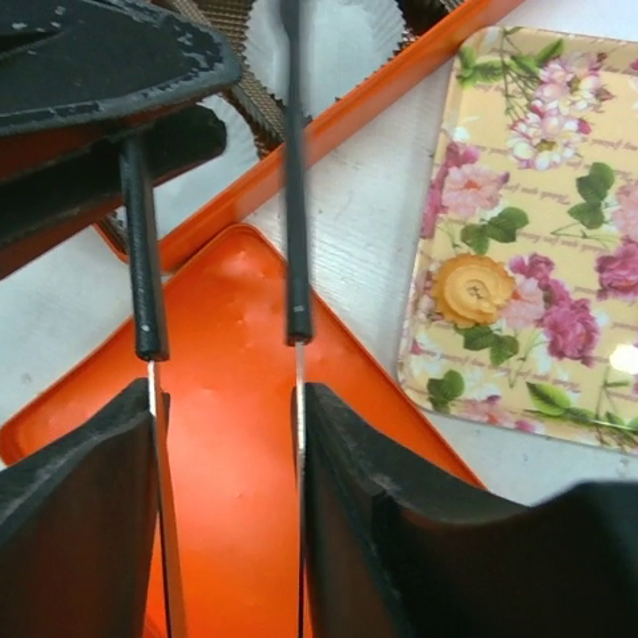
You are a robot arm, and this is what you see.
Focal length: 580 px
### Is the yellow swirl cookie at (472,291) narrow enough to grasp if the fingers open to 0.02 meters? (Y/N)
N

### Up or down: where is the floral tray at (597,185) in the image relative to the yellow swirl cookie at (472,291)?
up

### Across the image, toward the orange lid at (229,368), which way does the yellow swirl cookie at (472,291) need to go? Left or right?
left

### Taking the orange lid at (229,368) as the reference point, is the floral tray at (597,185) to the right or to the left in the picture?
right

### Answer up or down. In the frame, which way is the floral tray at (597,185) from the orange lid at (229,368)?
up

